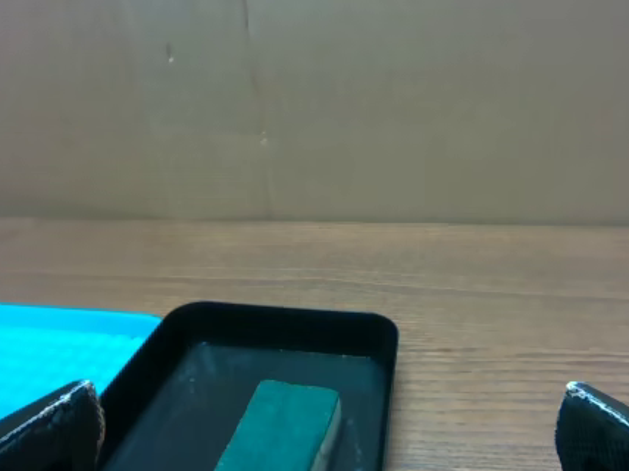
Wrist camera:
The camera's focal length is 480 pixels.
[INFO] estimated depth of point [202, 223]: 668mm.
[INFO] shallower of point [325, 263] and point [197, 408]: Point [197, 408].
[INFO] point [584, 181] depth: 561mm.
